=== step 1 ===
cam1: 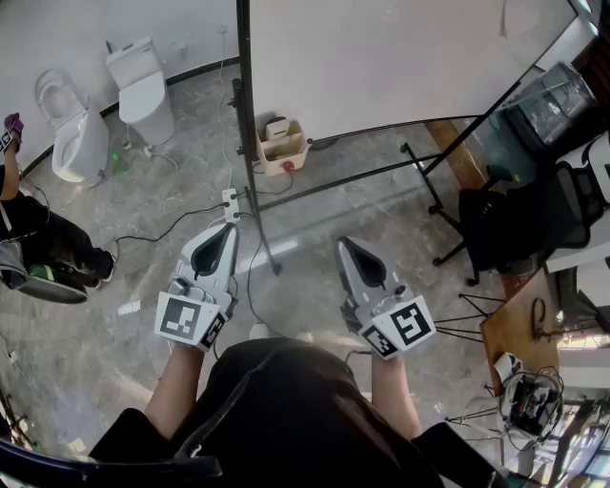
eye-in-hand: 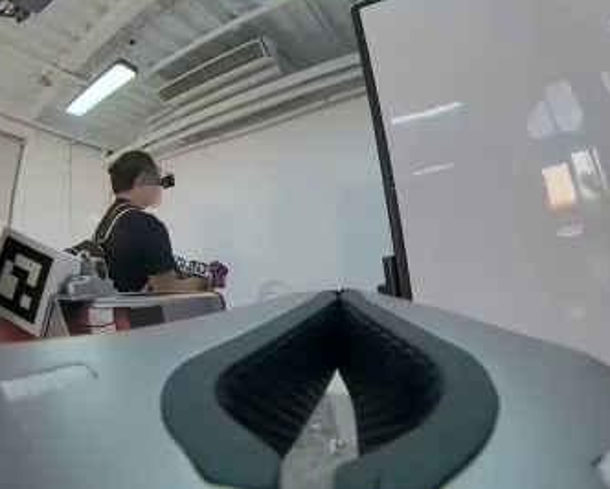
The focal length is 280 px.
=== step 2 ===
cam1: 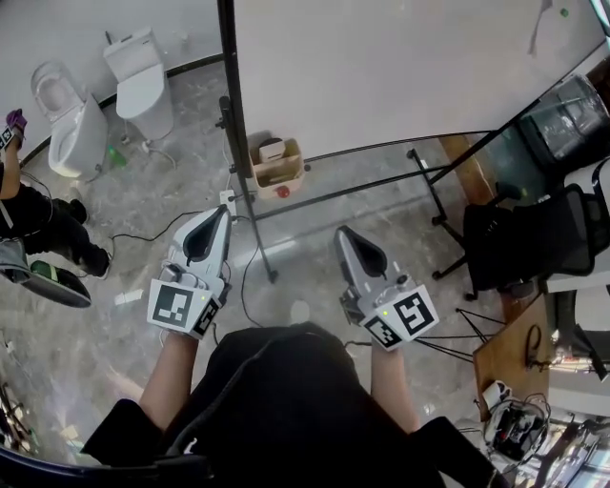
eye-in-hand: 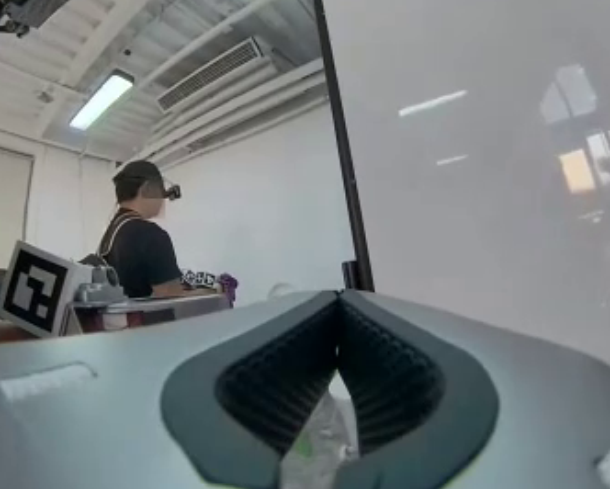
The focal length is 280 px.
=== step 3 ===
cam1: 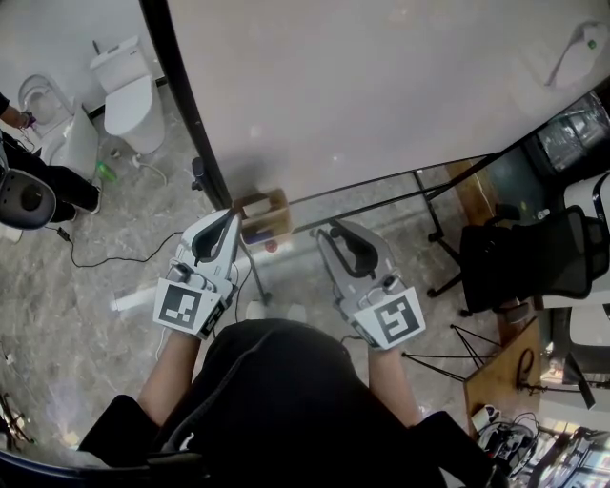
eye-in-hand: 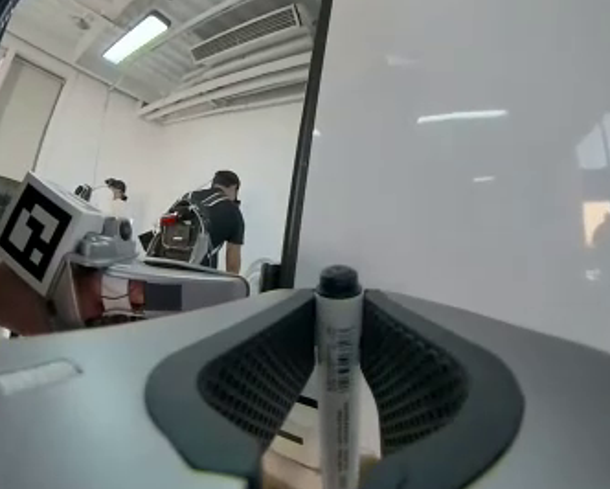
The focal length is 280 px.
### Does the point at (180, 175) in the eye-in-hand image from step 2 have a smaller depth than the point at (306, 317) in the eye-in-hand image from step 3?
no

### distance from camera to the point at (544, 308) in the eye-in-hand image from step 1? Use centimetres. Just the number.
37.0

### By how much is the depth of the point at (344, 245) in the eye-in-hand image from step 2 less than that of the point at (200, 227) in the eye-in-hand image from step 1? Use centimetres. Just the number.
74.8

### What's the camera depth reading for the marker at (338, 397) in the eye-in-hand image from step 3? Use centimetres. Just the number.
12.1

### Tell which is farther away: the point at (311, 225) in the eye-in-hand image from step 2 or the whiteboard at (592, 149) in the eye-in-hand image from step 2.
point at (311, 225) in the eye-in-hand image from step 2

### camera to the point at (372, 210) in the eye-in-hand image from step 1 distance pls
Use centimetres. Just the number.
231.2

